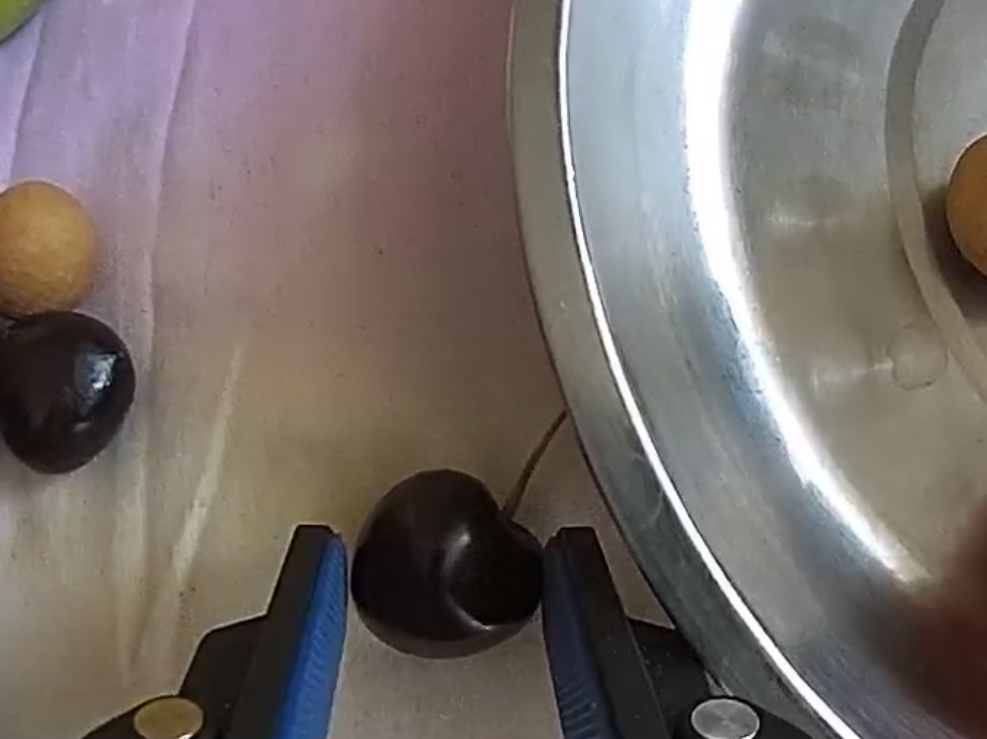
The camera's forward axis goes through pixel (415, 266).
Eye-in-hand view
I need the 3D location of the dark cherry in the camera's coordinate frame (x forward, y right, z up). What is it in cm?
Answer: [11.7, 0.1, -3.5]
